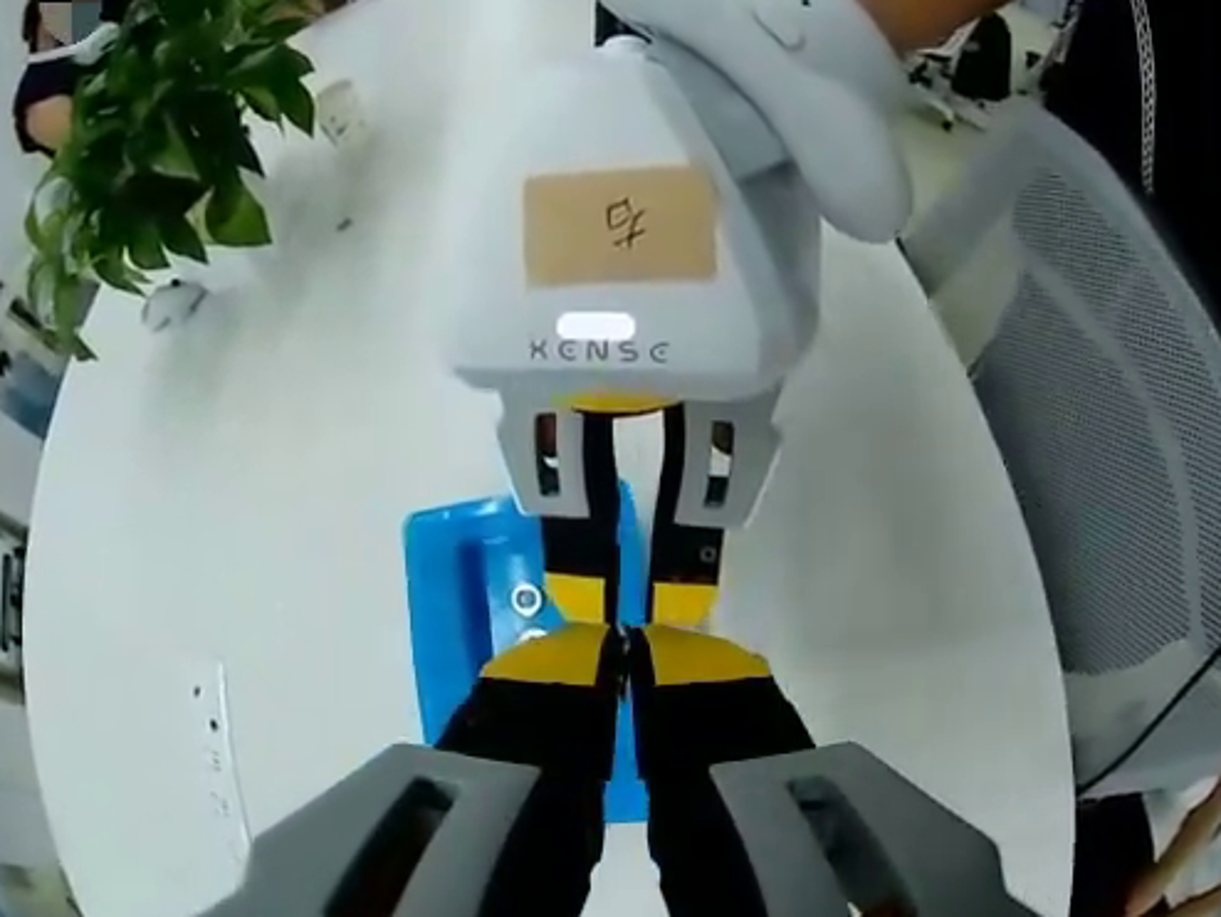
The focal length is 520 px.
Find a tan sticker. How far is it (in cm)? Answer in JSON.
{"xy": [606, 226], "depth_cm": 6.6}
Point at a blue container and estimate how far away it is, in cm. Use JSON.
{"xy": [475, 554], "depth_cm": 29.0}
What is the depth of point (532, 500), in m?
0.16
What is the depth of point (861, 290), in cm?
34.0
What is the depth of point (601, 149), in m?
0.07
